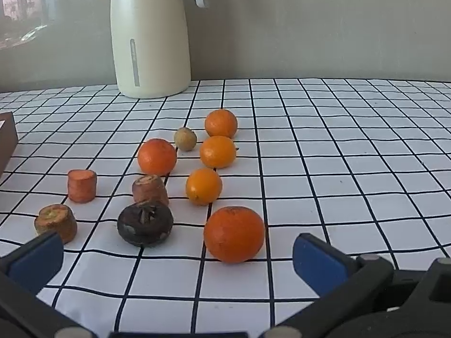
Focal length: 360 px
How wide is the large orange @ x=234, y=231, so I know how far to open the claw, in cm? Number only.
Answer:
4.2
the dark fruit @ x=144, y=224, width
Give it in cm. Number only.
Answer:
4.2
Depth reading at the small tan fruit @ x=186, y=140, in cm? Number only.
Answer:
40.0
